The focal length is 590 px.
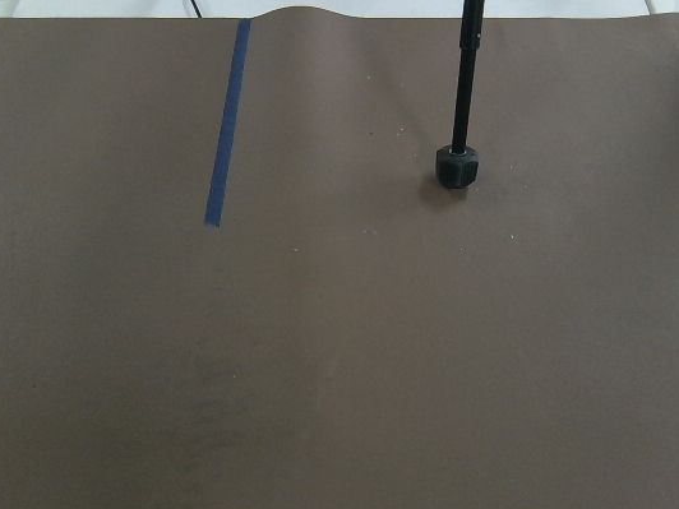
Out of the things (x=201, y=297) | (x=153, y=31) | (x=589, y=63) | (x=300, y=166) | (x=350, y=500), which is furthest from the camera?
(x=153, y=31)

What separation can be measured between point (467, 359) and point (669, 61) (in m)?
0.286

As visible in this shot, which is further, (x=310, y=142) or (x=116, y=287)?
(x=310, y=142)

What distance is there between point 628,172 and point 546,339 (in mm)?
136

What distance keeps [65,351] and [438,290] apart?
0.210 m

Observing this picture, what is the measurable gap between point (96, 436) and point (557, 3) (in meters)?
0.607

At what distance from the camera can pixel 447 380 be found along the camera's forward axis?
0.316 metres

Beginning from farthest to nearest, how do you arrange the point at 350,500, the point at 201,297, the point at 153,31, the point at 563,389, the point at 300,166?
the point at 153,31
the point at 300,166
the point at 201,297
the point at 563,389
the point at 350,500

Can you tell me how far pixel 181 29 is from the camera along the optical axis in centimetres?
45.9

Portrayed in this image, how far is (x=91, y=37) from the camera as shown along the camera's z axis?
458 mm

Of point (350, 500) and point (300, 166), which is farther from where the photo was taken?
point (300, 166)

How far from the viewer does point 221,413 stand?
0.312 m

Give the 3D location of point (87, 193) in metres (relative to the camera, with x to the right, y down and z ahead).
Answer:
(-0.162, -0.039, 0.385)

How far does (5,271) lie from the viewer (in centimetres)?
35.8

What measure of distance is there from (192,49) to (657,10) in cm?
49.9

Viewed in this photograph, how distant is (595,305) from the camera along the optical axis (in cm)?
33.5

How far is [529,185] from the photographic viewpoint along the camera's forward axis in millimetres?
377

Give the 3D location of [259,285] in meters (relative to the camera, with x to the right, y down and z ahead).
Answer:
(-0.046, 0.018, 0.348)

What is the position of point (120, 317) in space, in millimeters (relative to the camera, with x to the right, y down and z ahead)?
(-124, 35, 341)

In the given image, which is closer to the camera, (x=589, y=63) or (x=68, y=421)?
(x=68, y=421)

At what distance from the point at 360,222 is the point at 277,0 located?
1.258ft

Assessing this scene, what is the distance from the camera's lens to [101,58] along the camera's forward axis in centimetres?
44.7

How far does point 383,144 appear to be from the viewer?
397 mm
